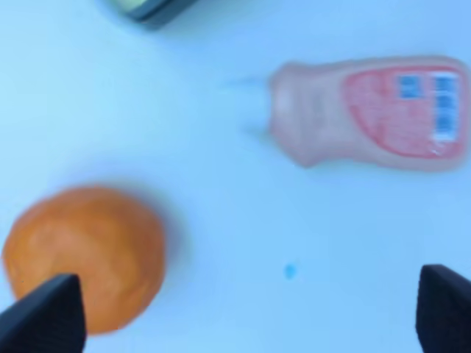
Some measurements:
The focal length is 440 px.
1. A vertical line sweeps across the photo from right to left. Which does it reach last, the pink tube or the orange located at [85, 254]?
the orange
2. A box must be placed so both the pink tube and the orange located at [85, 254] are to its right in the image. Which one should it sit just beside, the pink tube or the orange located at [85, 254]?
the orange
